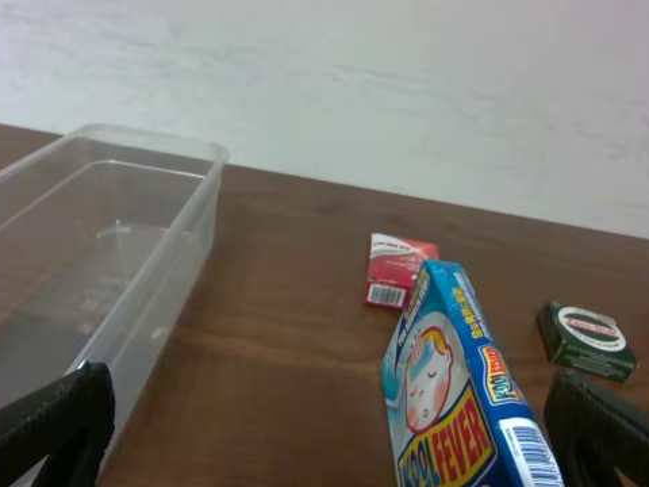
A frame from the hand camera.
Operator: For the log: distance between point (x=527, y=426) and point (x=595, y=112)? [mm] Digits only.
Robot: 514
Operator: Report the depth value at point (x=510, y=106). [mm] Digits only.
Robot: 549
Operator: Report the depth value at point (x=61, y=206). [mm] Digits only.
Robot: 361
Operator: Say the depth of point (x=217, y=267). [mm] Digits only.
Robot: 409
